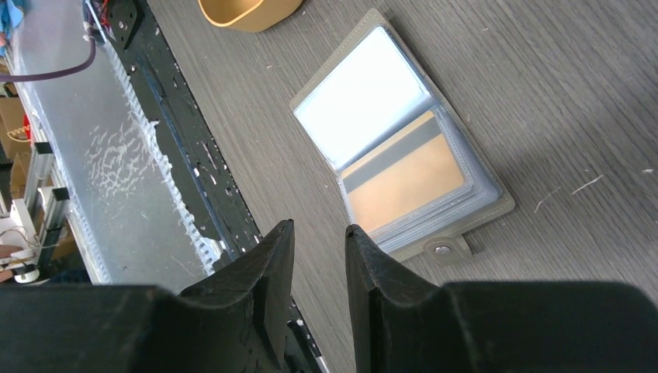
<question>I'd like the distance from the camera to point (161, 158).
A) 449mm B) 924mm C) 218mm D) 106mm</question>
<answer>A</answer>
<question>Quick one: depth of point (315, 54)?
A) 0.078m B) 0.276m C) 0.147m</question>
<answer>B</answer>
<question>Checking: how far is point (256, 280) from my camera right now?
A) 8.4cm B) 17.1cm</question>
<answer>A</answer>
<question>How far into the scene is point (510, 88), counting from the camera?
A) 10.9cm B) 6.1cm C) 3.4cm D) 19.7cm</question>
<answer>D</answer>
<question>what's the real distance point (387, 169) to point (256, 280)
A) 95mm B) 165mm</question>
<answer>B</answer>
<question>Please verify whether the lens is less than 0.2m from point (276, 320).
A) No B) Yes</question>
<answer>B</answer>
